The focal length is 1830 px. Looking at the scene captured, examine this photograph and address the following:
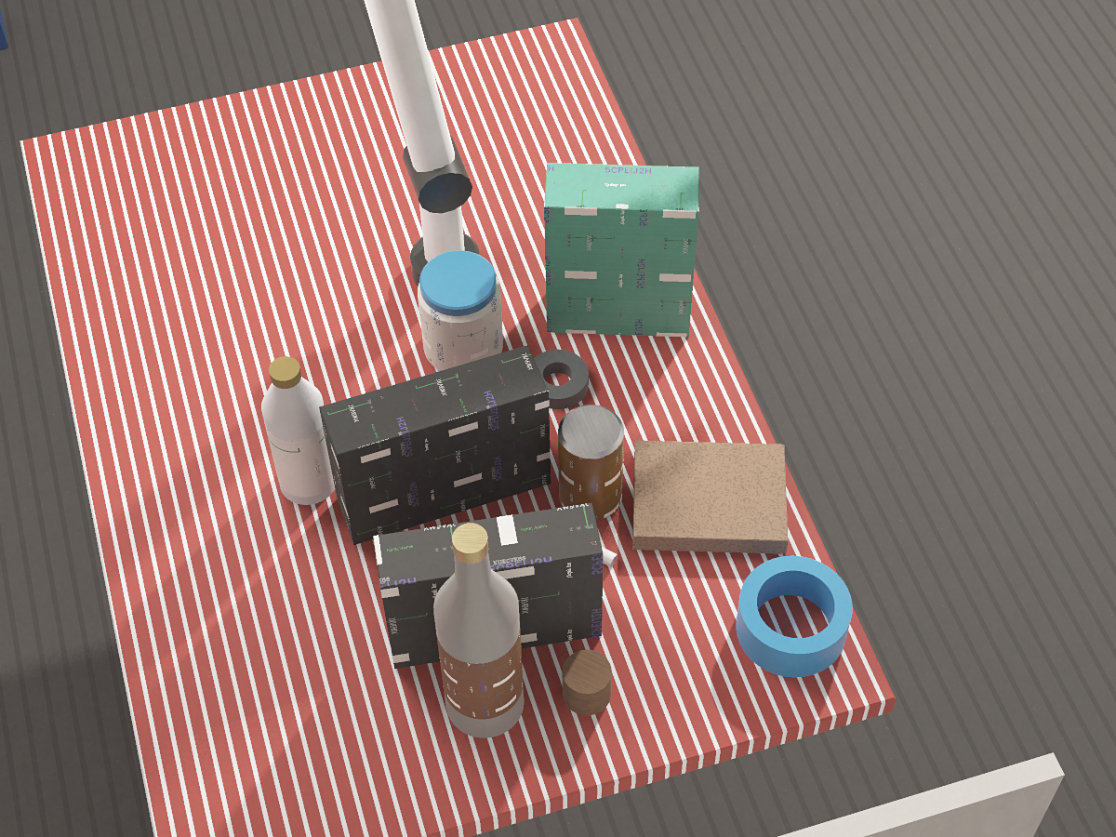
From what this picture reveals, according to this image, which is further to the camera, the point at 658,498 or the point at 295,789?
the point at 658,498

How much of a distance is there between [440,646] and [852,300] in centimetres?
155.3

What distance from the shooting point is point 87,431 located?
1.969m

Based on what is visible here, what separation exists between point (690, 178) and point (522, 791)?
0.649 meters

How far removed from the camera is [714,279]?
3056 mm

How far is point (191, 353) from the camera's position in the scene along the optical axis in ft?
6.658

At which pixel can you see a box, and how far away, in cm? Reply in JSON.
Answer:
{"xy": [710, 497], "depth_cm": 188.1}

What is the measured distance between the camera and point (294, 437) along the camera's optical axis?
1812 millimetres

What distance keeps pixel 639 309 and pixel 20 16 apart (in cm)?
193.3

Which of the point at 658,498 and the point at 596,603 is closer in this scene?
the point at 596,603

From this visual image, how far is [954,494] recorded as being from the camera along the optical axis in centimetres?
280.1

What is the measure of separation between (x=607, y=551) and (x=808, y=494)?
100.4cm

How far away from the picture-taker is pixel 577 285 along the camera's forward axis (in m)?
1.972

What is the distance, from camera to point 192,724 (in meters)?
1.764

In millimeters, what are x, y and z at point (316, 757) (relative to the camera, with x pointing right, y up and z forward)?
(-230, -324, 1743)

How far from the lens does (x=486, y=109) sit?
224.8 centimetres

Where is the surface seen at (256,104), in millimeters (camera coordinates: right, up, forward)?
(-373, 388, 2256)

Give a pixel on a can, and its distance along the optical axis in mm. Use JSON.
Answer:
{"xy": [591, 458], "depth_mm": 1799}

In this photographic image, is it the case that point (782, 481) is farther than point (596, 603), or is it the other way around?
point (782, 481)
